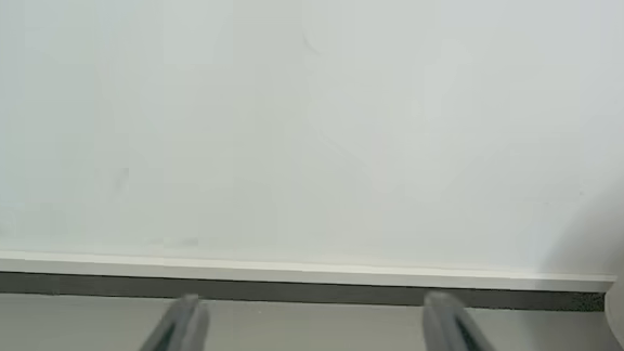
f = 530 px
**How distant is the point at (x=199, y=99) from the point at (x=237, y=336) (m)? Leave out the unit.**
0.317

**What's the length of the vector from the point at (x=443, y=176) to the point at (x=256, y=198) (m)? Leave out the unit.**
0.242

**How far back from the lens is the point at (x=237, y=336) (m)? Leave out the unit.**
0.700

**What distance separates the point at (x=256, y=198) from the camera (m)? Leave out the unit.**
0.684

